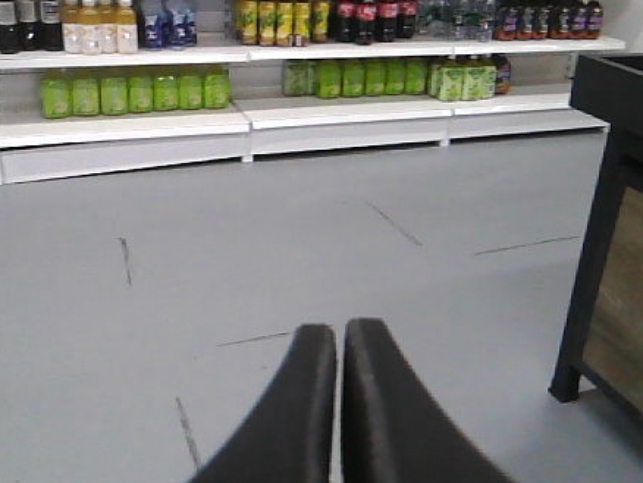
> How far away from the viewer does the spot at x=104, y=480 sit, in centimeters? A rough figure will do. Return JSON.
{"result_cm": 135}
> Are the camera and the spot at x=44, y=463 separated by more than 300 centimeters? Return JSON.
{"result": false}
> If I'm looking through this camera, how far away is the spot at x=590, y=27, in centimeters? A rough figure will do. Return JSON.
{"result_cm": 319}
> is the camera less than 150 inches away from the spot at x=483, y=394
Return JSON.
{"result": true}
